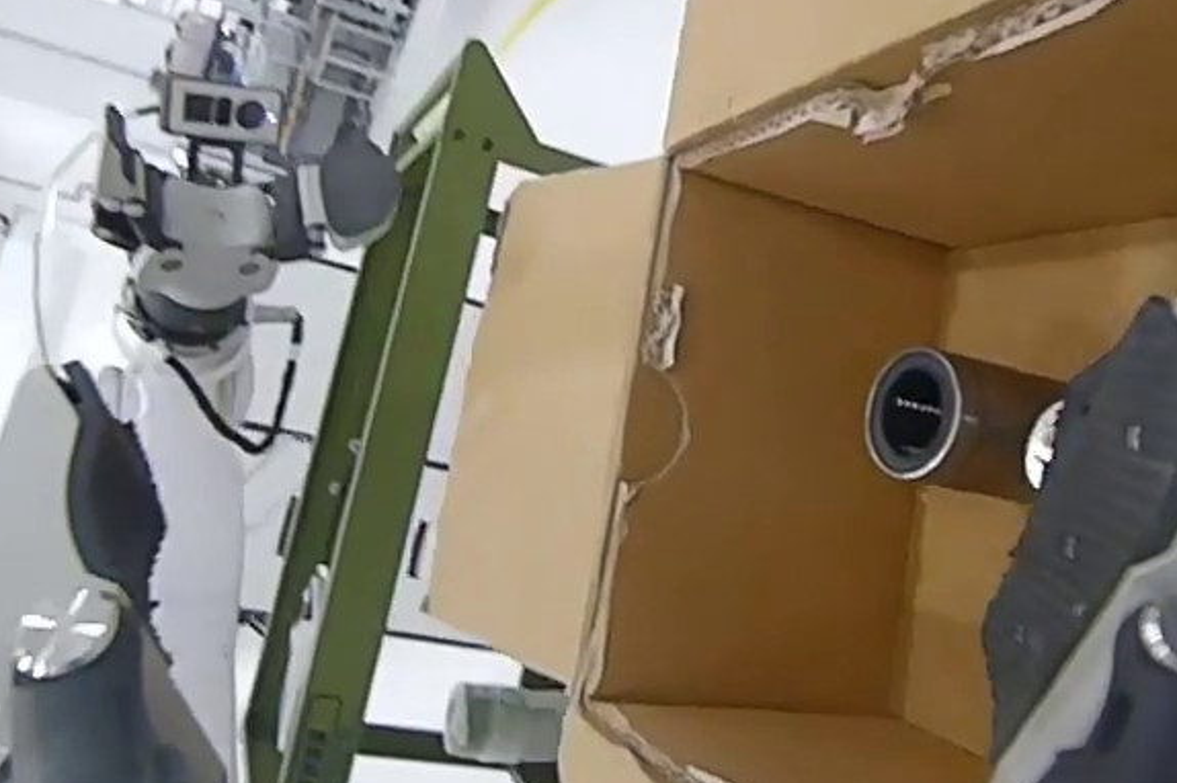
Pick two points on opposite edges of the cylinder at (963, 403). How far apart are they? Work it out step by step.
Actual size ≈ 4.8 cm
Opposite edges: (944, 486), (975, 358)
Apparent size = √((975 - 944)² + (486 - 358)²) = 132 px
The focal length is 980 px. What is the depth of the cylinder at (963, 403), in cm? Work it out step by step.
Distance = focal length × actual size / apparent size = 980 × 4.8 / 132 = 35.6 cm
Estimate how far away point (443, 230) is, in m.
0.808
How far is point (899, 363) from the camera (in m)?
0.382
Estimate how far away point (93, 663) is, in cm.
7.6
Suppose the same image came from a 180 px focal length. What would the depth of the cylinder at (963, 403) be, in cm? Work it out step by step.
Distance = focal length × actual size / apparent size = 180 × 4.8 / 132 = 6.5 cm
